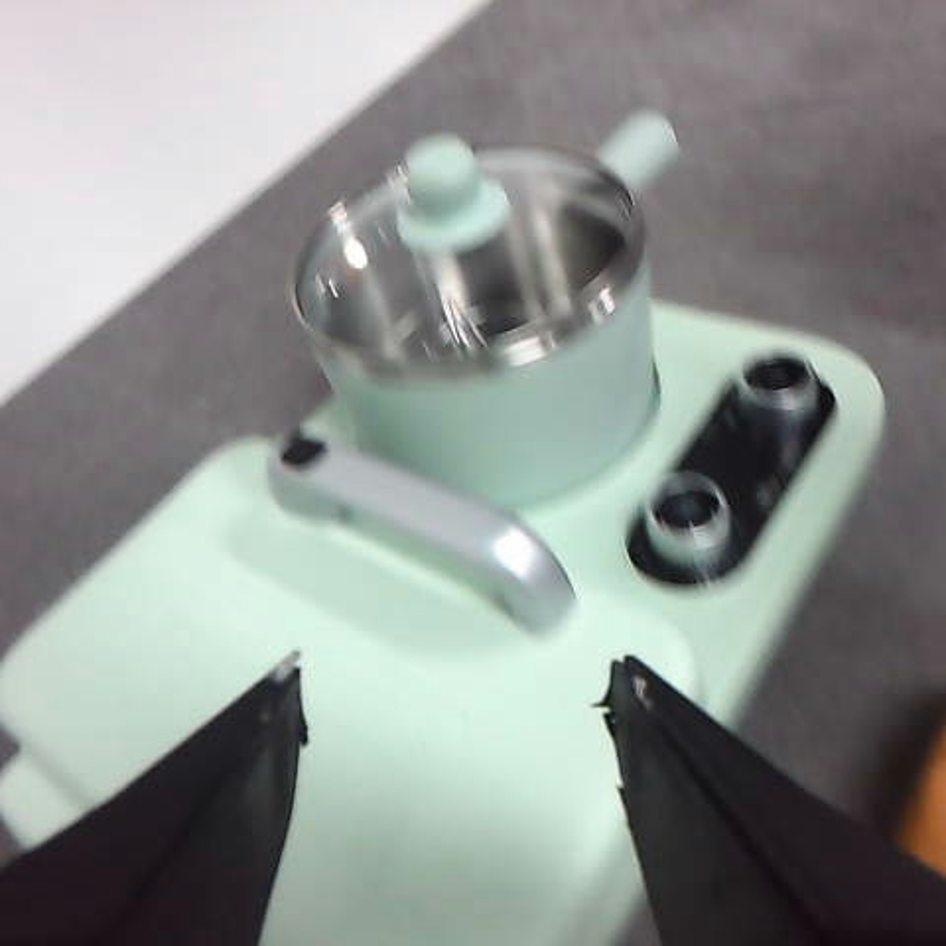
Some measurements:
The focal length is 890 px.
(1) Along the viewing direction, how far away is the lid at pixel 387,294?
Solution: 43.4 cm.
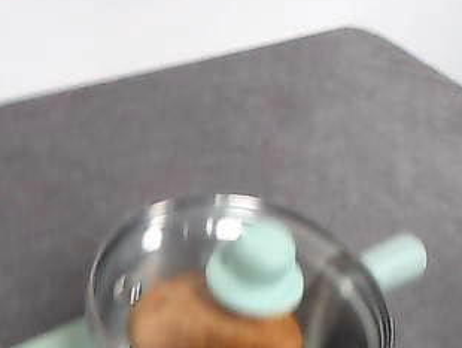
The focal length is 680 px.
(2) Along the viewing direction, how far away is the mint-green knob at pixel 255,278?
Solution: 32.0 cm.
